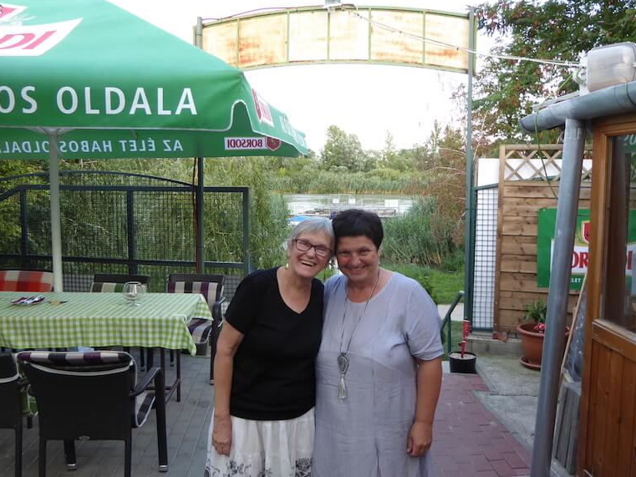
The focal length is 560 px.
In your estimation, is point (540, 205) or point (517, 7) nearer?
point (540, 205)

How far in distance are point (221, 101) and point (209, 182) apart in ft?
22.8

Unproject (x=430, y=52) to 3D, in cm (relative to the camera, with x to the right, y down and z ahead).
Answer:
(171, -282, 838)

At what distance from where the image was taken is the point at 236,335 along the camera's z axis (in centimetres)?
217

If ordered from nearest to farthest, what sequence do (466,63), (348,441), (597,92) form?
(348,441) < (597,92) < (466,63)

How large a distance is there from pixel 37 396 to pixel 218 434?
1302 millimetres

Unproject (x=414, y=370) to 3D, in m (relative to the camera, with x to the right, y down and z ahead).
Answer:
(0.37, 0.50, 2.14)

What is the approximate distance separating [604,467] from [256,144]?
172 inches

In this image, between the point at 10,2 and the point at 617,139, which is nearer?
the point at 617,139

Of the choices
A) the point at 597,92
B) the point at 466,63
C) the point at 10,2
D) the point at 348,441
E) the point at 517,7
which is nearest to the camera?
the point at 348,441

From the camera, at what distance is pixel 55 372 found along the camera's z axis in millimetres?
2911

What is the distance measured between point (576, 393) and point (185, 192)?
5.14 metres

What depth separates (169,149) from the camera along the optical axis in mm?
6154

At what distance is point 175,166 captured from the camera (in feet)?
34.9

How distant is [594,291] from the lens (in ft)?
10.2

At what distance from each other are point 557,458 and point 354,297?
2364 millimetres

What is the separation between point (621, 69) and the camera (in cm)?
272

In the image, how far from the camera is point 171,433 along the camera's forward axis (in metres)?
4.11

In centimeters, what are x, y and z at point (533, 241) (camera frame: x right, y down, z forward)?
(246, 3, 634)

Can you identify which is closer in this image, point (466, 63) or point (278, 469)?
point (278, 469)

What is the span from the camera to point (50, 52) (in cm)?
321

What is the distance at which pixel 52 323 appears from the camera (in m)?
3.80

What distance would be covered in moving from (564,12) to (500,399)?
7.87 metres
